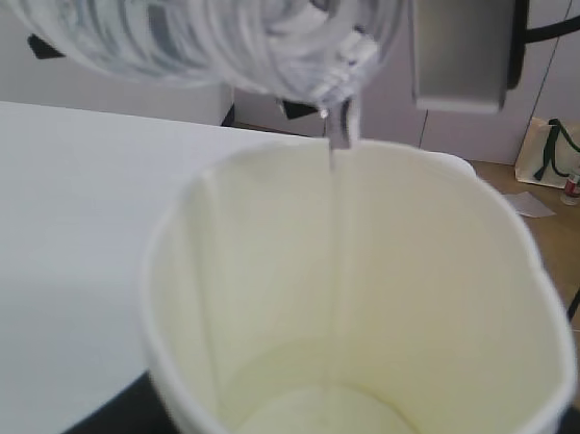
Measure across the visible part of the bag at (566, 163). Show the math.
Actual span ≈ 24.3 cm
Opposite edges: (562, 188), (573, 124)
Span in the image = √((573 - 562)² + (188 - 124)²) = 65 px
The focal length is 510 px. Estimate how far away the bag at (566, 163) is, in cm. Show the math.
Depth = focal length · actual span / span in the image = 510 · 24.3 / 65 = 190.7 cm
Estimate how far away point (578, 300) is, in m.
0.40
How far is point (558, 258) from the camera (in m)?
1.60
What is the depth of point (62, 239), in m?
0.33
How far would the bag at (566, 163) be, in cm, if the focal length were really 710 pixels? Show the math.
Depth = focal length · actual span / span in the image = 710 · 24.3 / 65 = 265.4 cm
